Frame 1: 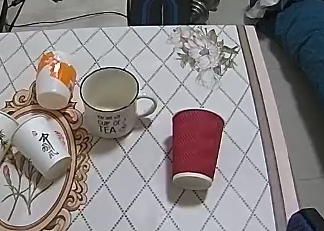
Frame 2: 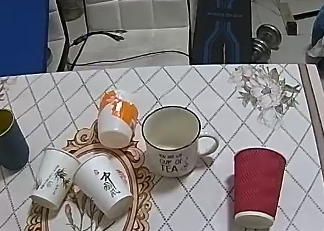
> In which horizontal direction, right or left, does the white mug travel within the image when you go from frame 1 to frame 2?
right
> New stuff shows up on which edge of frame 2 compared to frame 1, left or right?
left
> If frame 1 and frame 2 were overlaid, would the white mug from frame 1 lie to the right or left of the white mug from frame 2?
left
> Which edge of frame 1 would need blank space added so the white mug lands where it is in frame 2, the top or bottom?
top
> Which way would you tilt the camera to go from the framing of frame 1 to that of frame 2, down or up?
up
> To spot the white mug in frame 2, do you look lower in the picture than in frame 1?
yes
